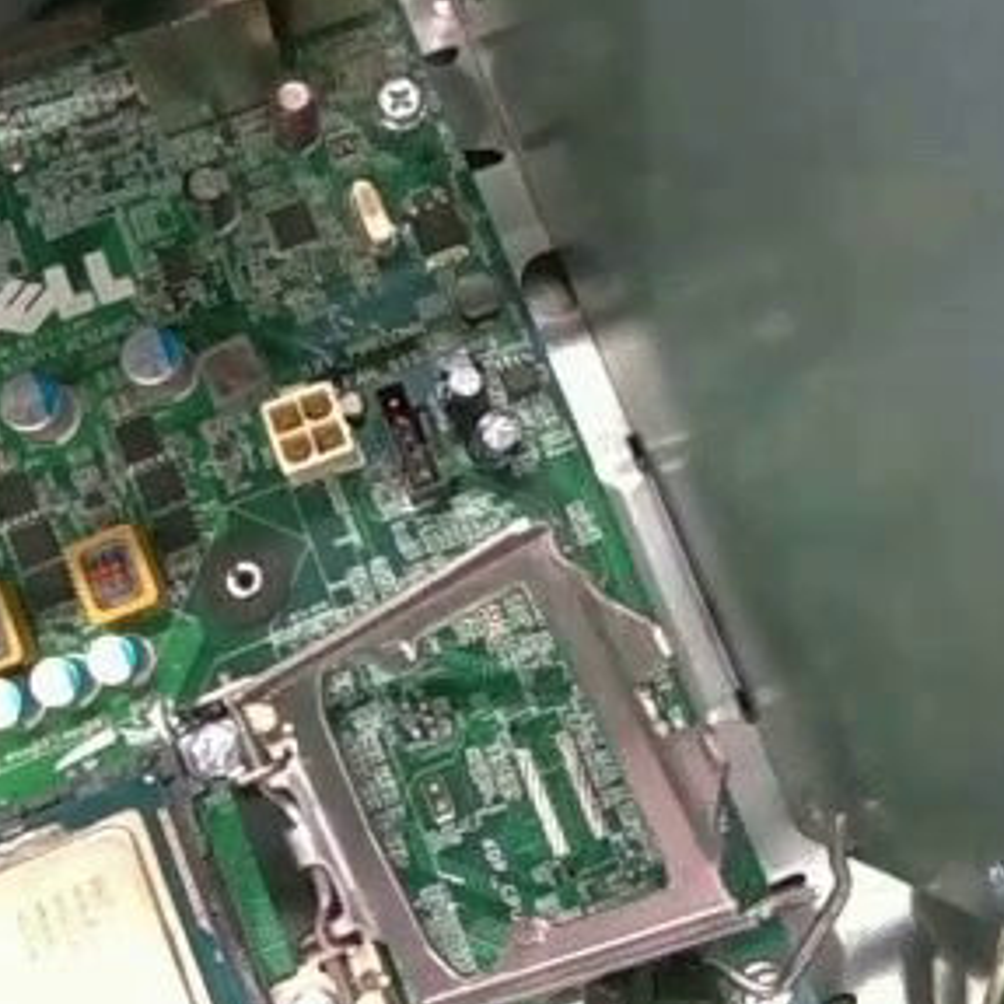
For a two-finger grasp, how wide is the metal socket bracket (centimetres)? Answer: 4.5
How far is the metal socket bracket from where the picture was taken (centimetres)? Answer: 18.0
